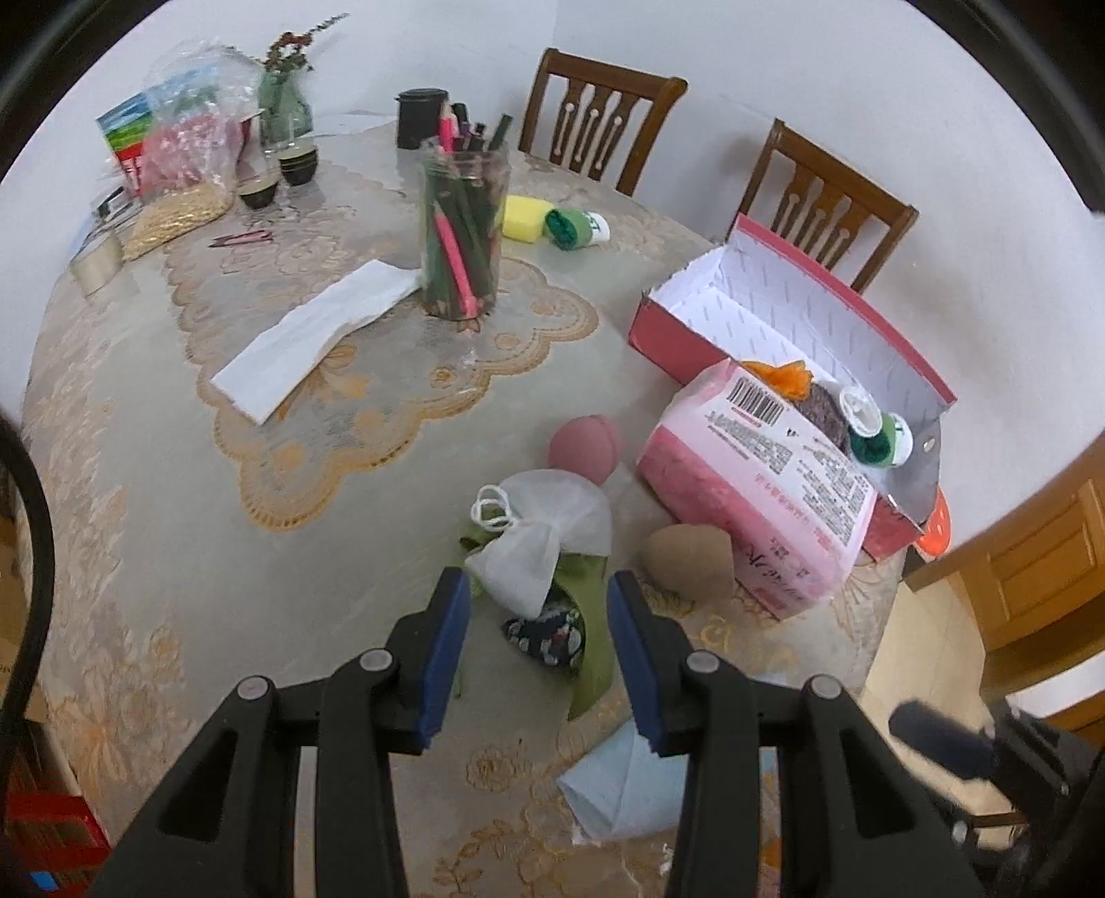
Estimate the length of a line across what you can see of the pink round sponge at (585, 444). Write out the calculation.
True size ≈ 3.8 cm
Edge pixels: (554, 433), (620, 458)
Apparent size = √((620 - 554)² + (458 - 433)²) = 71 px
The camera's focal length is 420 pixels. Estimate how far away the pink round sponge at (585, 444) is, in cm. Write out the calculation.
Depth = focal length × true size / apparent size = 420 × 3.8 / 71 = 22.5 cm
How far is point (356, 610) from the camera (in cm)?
19.5
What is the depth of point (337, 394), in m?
0.261
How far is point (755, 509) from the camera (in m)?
0.195
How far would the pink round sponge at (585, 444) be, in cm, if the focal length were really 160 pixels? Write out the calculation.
Depth = focal length × true size / apparent size = 160 × 3.8 / 71 = 8.6 cm
